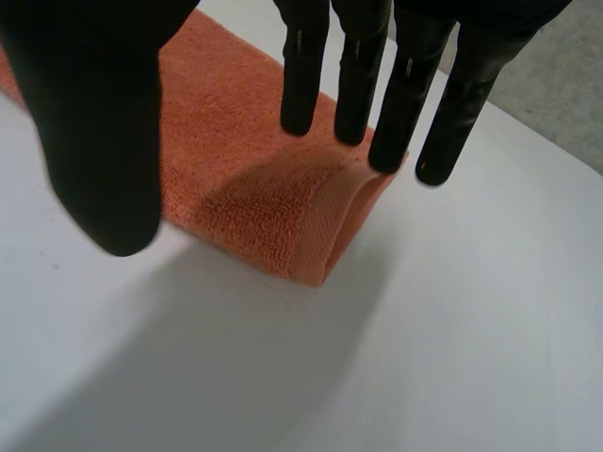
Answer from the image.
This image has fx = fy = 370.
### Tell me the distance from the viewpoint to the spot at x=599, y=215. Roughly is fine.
around 45 cm

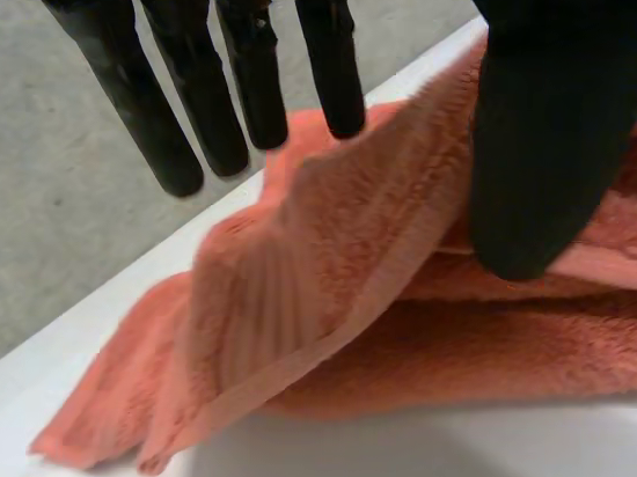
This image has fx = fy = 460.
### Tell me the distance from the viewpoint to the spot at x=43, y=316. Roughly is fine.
around 50 cm

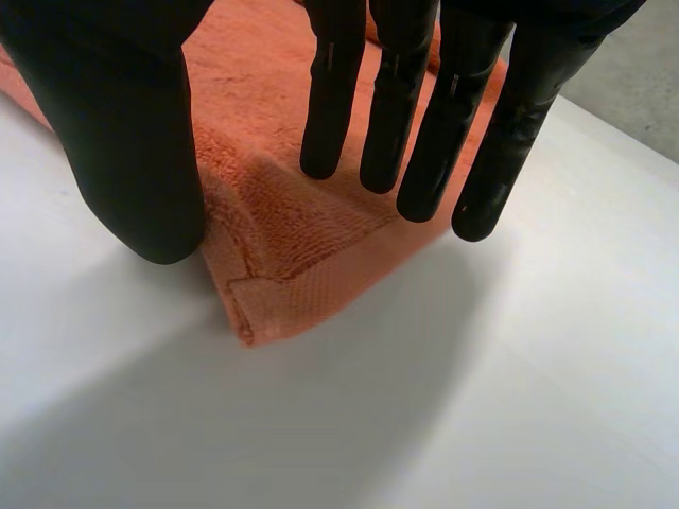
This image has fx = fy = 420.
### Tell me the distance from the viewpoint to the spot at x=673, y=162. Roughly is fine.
around 50 cm

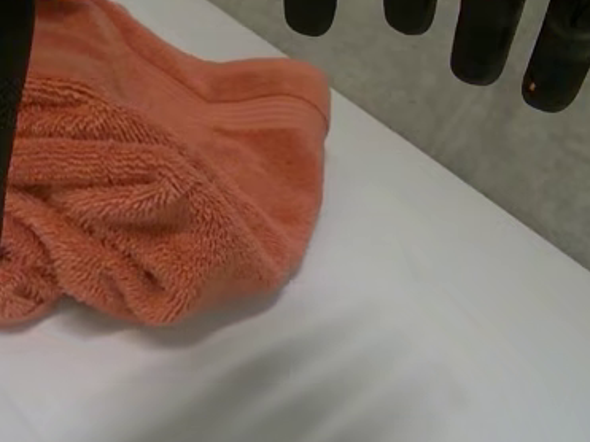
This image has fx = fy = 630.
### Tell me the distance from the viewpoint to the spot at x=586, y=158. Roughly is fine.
around 61 cm

